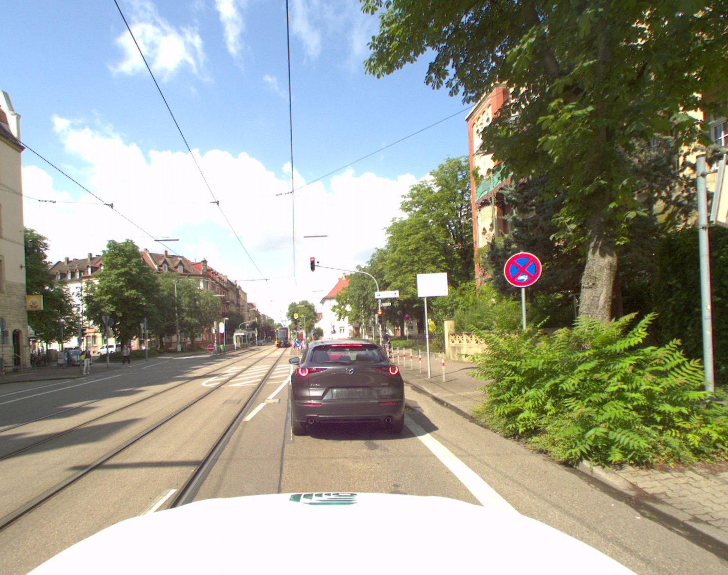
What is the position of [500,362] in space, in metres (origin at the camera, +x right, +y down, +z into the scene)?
(2.06, 1.17, 6.59)

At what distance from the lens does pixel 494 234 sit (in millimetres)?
12788

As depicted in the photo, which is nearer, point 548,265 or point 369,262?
point 548,265

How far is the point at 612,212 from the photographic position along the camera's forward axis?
6388 millimetres

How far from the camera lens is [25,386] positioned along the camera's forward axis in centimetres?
1750

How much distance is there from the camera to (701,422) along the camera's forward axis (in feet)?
16.4

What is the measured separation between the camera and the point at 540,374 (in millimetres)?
6294

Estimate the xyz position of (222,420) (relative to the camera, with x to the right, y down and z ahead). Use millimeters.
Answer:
(-2721, 2491, 7409)

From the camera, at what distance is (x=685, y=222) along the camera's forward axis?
1375cm

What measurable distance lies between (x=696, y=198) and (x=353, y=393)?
481 cm

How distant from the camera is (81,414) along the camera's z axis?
27.8ft

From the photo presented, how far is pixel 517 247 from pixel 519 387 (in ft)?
23.9

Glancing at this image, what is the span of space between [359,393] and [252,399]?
4.86 meters

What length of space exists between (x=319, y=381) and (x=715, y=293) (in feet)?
22.8

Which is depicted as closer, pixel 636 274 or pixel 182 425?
pixel 182 425

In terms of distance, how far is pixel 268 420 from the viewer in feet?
24.1

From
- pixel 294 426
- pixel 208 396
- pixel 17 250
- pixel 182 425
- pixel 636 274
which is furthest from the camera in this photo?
pixel 17 250

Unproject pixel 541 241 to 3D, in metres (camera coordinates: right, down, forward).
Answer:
(4.33, -1.06, 11.20)

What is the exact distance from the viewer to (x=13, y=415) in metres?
8.93

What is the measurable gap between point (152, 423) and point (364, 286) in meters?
39.8

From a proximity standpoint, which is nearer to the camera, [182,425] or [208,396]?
[182,425]

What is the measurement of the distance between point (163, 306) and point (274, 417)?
162 ft

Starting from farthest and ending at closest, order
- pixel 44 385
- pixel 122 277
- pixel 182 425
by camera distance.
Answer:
pixel 122 277 → pixel 44 385 → pixel 182 425
